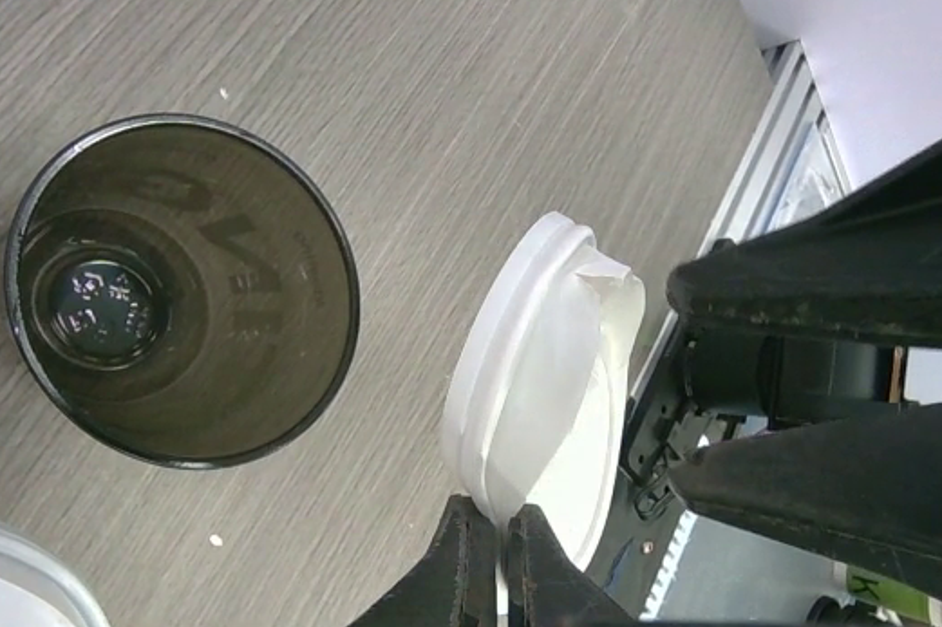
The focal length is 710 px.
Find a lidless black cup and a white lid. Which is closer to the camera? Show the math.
Lidless black cup: pixel (183, 286), depth ≈ 26.1 cm
White lid: pixel (537, 394), depth ≈ 13.0 cm
Compare the depths: 13.0 < 26.1
Answer: white lid
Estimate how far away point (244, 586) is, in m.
0.292
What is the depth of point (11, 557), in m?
0.152
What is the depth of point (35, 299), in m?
0.230
